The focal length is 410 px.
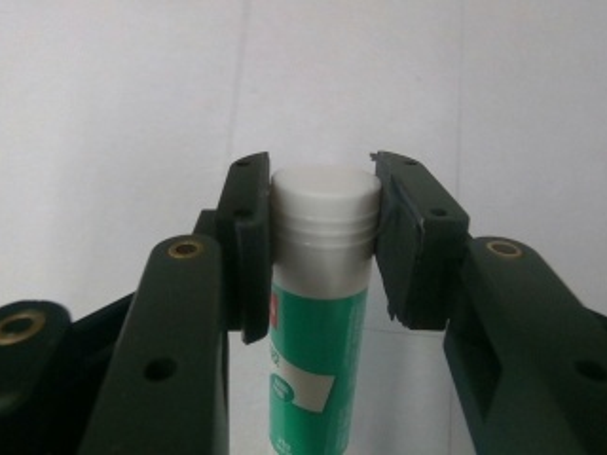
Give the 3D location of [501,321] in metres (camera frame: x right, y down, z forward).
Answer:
(0.031, 0.015, 0.065)

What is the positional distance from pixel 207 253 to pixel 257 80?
123 millimetres

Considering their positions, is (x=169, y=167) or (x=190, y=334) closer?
(x=190, y=334)

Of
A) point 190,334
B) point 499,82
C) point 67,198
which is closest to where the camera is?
point 190,334

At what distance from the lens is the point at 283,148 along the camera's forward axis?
0.172 metres

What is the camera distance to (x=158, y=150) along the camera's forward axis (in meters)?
0.182

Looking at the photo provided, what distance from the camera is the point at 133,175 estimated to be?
18.2cm

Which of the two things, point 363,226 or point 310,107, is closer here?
point 363,226

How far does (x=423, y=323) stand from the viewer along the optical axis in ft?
0.292

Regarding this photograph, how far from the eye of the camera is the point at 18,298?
7.15 inches

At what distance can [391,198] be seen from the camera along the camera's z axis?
9.9 centimetres

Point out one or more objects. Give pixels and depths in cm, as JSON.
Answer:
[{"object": "green-and-white glue stick", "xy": [319, 313], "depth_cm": 10.7}]

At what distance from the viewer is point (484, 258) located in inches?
3.06

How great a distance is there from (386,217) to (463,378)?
0.041 meters

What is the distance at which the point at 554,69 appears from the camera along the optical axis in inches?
6.27

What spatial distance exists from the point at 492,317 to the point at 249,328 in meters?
0.048

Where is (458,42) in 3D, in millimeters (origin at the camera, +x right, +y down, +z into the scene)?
(62, -75, 167)

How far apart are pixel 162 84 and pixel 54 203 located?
0.244 feet
